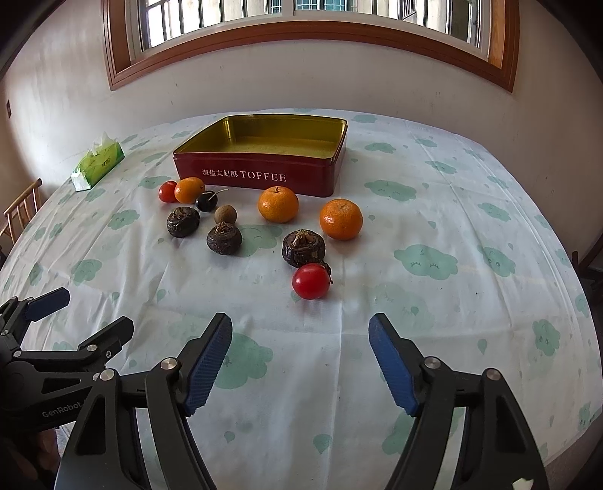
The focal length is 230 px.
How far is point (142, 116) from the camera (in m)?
0.666
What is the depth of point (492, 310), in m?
0.166
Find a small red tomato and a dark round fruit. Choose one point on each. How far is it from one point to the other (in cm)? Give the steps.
Small red tomato: pixel (311, 283), depth ~ 17.2 cm
Dark round fruit: pixel (183, 220), depth ~ 22.1 cm
Offset across the image ~ 14.4 cm
Depth offset = 22.1 - 17.2 = 4.9 cm
Distance = sqrt(offset across the image**2 + depth offset**2) = sqrt(14.4**2 + 4.9**2) = 15.2 cm
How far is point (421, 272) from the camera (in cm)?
19.9
